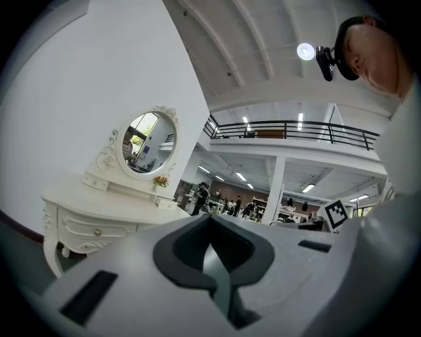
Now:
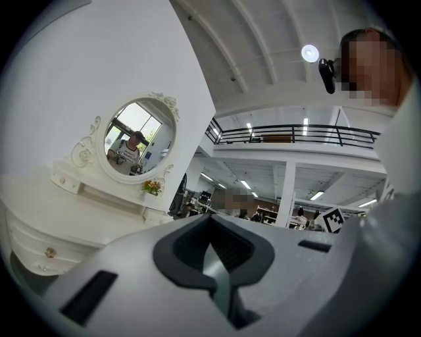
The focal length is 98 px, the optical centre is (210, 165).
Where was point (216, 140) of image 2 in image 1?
[212, 134]
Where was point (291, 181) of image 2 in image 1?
[280, 174]
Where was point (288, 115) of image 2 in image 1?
[284, 110]
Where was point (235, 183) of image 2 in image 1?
[231, 175]
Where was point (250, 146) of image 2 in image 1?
[245, 141]
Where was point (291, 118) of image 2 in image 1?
[287, 112]
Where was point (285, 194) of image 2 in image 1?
[274, 186]
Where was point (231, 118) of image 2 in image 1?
[228, 112]
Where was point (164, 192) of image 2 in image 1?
[169, 184]
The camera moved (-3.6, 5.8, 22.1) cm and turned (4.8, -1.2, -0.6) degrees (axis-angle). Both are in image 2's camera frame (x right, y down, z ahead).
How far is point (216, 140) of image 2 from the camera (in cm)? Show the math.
Match in image 1: (212, 134)
Lens distortion: small
Without the rotation = (212, 134) rotated by (-4.8, 1.2, 0.6) degrees = (214, 143)
Parallax in y = 143 - 140 = 3 px, too small to triangulate
Estimated depth ≈ 381.9 cm
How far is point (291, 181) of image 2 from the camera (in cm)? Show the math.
Match in image 1: (280, 174)
Lens distortion: too large to triangulate
Estimated depth ≈ 173.4 cm
